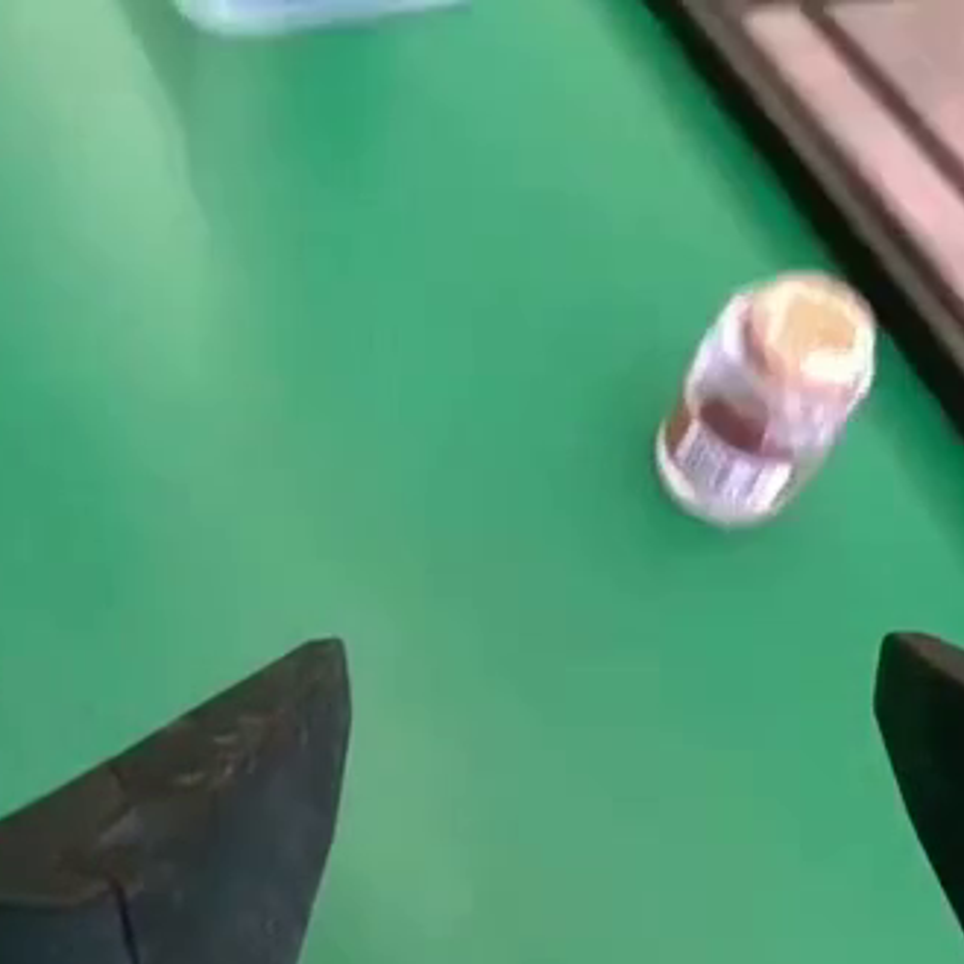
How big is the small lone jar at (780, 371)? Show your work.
Real size ~ 6.8 cm
Opposite edges: (691, 511), (838, 281)
Size in pixels = sqrt((838 - 691)**2 + (511 - 281)**2) = 273 px
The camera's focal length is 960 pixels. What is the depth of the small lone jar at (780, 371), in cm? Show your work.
Distance from the camera = focal length * real size / size in pixels = 960 * 6.8 / 273 = 23.9 cm
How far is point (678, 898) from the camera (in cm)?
20.8
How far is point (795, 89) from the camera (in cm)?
33.7
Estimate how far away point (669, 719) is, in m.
0.228
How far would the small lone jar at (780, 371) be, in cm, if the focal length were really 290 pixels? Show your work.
Distance from the camera = focal length * real size / size in pixels = 290 * 6.8 / 273 = 7.2 cm
